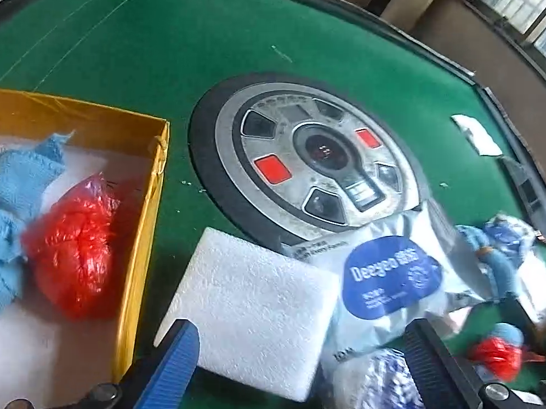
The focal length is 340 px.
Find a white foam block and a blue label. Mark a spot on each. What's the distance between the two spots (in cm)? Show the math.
White foam block: pixel (257, 307), depth ~ 16.0 cm
Blue label: pixel (388, 280), depth ~ 19.2 cm
Difference across the image ~ 7.2 cm
Depth difference = 19.2 - 16.0 = 3.2 cm
Straight-line distance = sqrt(difference across the image**2 + depth difference**2) = sqrt(7.2**2 + 3.2**2) = 7.9 cm
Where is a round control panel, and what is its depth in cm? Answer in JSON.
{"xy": [317, 154], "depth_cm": 27.4}
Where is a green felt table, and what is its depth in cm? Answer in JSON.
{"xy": [109, 39], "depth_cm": 25.4}
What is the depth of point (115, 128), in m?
0.173
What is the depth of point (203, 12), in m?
0.342
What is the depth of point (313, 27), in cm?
43.3
